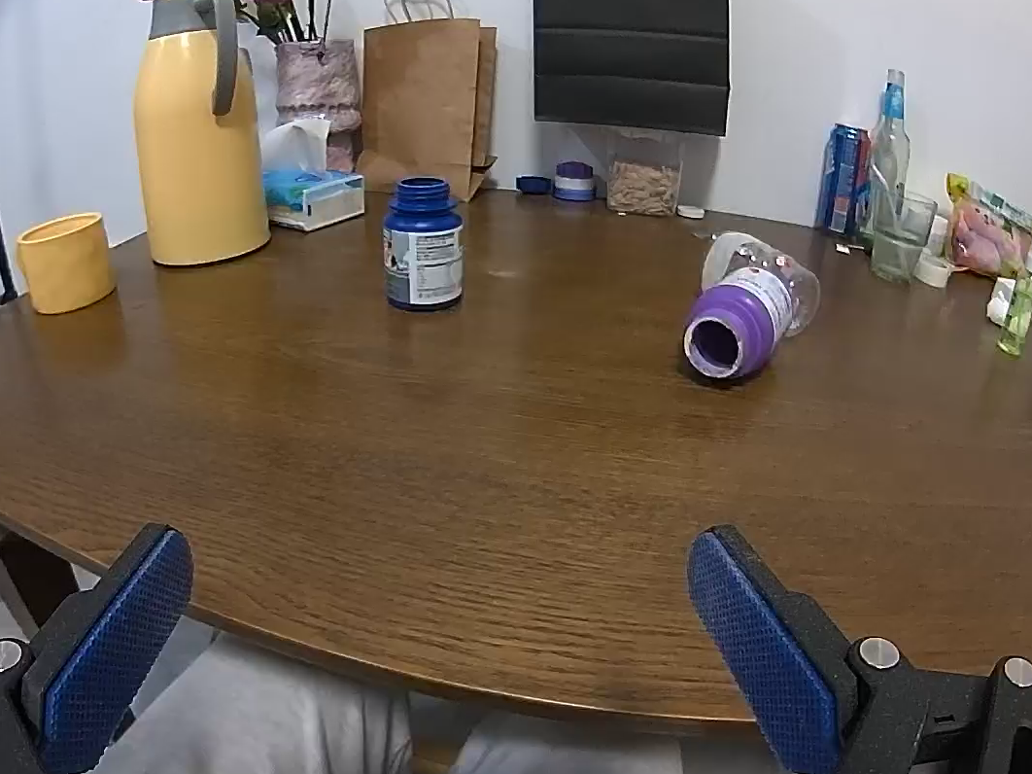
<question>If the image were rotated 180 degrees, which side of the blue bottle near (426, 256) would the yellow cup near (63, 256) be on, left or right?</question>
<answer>right</answer>
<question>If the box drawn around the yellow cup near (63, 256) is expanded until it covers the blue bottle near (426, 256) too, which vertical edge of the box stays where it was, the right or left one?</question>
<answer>left</answer>
